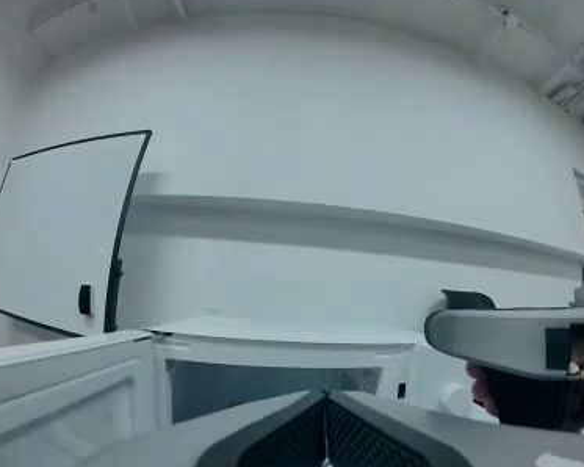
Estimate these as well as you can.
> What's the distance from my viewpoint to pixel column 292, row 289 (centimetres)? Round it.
Pixel column 292, row 289 sits about 107 centimetres away.
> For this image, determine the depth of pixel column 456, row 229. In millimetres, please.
Maybe 1060 millimetres.
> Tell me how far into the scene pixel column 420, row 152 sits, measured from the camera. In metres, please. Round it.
I'd say 1.13 metres.
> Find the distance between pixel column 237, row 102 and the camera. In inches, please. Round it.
It's roughly 48 inches from the lens.
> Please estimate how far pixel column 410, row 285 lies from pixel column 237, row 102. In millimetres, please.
Looks like 1316 millimetres.
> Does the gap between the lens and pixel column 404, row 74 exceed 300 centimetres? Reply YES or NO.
NO
